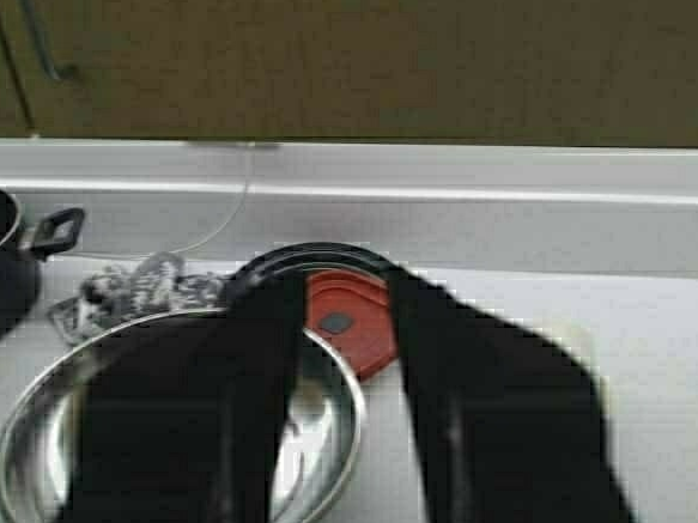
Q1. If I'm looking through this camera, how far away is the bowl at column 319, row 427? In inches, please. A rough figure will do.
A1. Approximately 25 inches.

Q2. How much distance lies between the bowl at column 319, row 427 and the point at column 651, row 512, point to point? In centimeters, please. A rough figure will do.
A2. Approximately 26 centimeters.

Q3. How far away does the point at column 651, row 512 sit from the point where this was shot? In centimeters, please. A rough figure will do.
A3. Approximately 55 centimeters.

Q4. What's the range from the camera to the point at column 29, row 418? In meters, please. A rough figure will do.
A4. Approximately 0.61 meters.

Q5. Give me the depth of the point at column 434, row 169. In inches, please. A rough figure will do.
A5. Approximately 29 inches.

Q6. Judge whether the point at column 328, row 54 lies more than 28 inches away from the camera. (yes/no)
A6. No.

